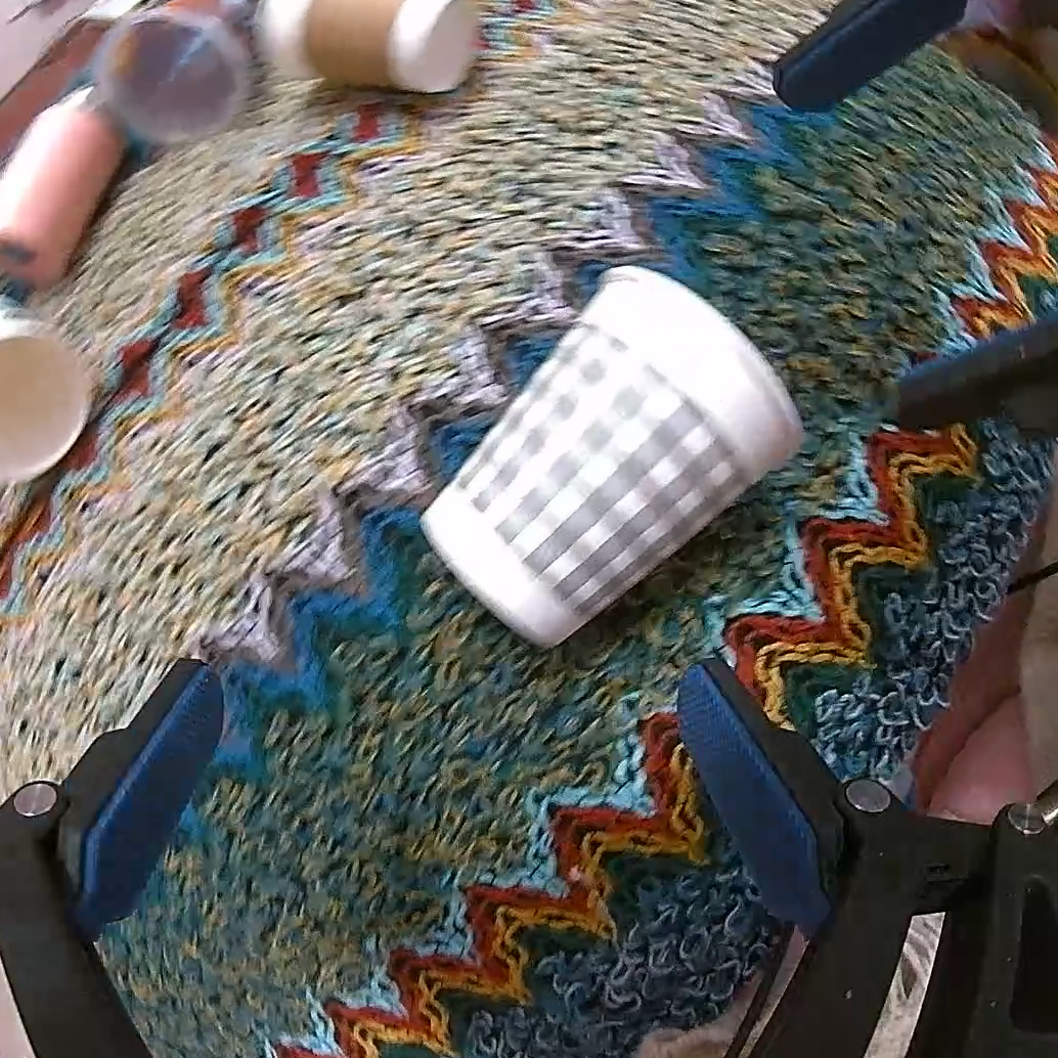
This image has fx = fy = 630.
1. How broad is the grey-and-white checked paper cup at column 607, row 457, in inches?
2.3 inches
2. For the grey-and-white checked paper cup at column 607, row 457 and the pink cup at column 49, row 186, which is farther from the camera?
the pink cup
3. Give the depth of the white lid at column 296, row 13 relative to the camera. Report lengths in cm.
21.9 centimetres
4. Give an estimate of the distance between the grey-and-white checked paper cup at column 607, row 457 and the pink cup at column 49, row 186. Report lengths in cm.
31.5 centimetres
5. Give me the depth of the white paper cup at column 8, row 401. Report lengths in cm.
22.5 centimetres
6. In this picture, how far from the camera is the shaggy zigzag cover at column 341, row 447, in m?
0.227 metres
